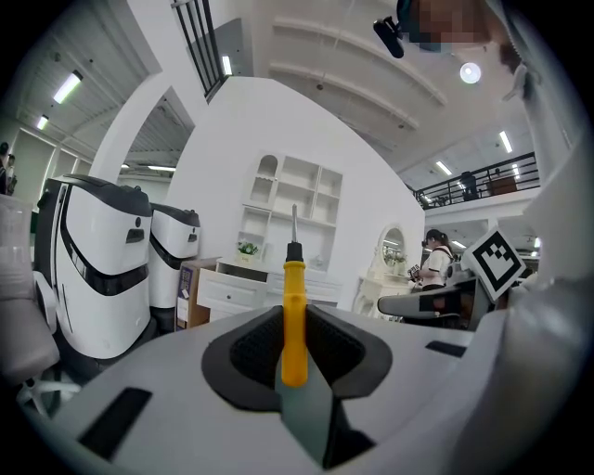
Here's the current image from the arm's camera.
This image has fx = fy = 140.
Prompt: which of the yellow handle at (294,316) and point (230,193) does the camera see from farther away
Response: Point (230,193)

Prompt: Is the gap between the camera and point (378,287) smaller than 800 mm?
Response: No

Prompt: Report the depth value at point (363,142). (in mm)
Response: About 1929 mm

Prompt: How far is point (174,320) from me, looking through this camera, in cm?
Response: About 82 cm

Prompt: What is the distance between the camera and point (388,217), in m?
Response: About 1.91 m

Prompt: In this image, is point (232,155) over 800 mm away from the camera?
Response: Yes

